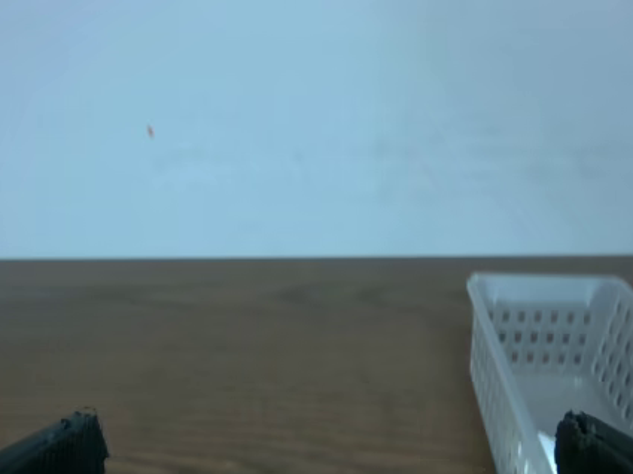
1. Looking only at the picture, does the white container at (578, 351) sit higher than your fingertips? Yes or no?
Yes
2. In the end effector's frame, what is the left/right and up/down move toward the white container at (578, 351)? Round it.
9 in to the right, 7 in down
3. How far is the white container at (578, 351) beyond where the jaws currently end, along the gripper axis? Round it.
Roughly 11 in
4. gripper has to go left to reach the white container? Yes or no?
No
